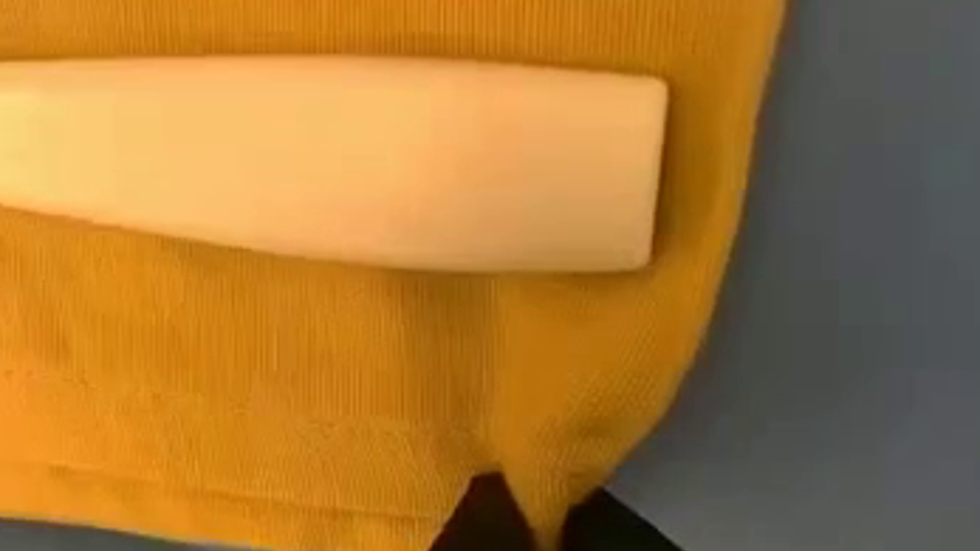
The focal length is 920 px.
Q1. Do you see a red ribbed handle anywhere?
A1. no

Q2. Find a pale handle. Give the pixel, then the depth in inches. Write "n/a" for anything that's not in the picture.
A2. <193, 151>, 3.8 inches

